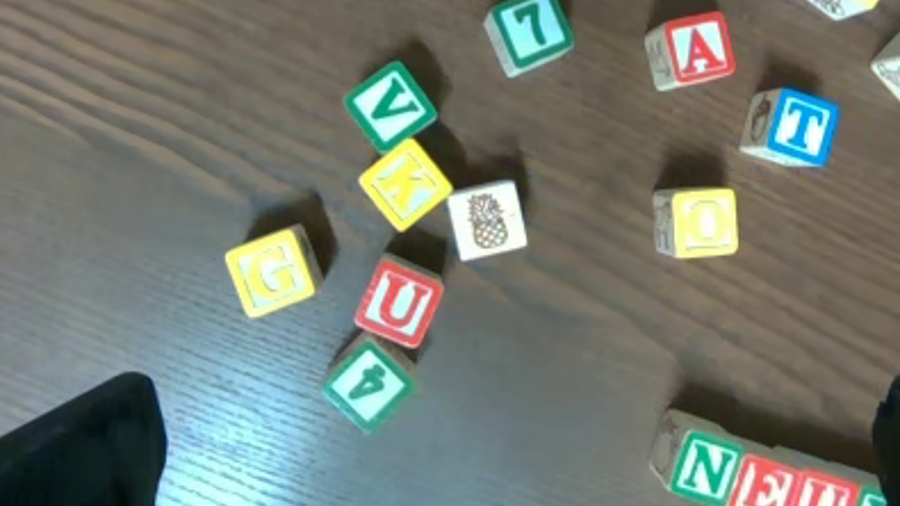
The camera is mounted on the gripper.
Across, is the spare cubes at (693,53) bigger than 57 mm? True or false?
false
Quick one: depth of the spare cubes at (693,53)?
about 33.9 cm
